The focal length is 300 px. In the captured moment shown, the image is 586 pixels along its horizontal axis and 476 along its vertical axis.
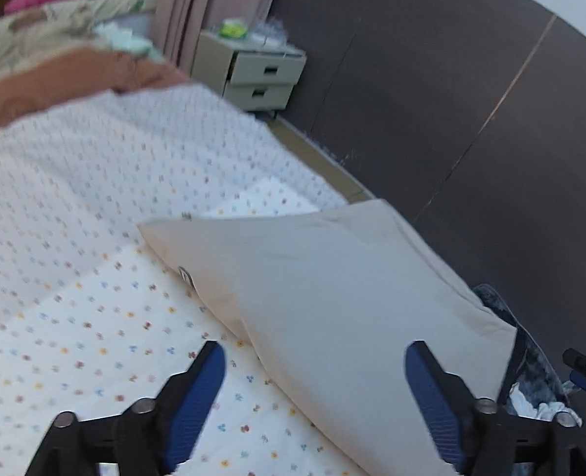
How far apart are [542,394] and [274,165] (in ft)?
4.801

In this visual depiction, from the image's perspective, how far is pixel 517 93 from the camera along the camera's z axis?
2.473ft

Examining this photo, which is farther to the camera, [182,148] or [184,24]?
[184,24]

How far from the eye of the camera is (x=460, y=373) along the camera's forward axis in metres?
0.294

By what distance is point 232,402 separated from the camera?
23.9cm

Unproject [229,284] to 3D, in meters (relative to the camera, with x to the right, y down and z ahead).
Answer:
(-0.057, 0.040, 0.259)

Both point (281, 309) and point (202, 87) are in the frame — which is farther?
point (202, 87)

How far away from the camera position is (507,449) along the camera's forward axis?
0.044 m

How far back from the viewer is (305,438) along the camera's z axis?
23.5 centimetres

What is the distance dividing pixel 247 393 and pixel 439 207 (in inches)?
45.58

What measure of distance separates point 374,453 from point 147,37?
167.4 cm

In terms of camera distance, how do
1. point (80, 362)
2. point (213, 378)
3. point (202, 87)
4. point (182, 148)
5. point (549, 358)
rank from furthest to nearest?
1. point (549, 358)
2. point (202, 87)
3. point (182, 148)
4. point (80, 362)
5. point (213, 378)

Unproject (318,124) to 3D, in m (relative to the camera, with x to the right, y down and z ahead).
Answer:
(0.127, -0.589, 1.475)

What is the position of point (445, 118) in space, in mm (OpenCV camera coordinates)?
(587, -486, 1008)

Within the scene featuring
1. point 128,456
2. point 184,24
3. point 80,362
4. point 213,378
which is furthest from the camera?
point 184,24

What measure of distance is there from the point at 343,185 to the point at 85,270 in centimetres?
120.7

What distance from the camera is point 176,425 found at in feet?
0.213

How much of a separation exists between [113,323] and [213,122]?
44.0 centimetres

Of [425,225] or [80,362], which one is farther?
[425,225]

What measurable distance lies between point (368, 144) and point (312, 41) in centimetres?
63.6

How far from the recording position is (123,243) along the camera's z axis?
318 millimetres

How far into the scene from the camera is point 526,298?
3.131 feet

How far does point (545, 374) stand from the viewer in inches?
34.45
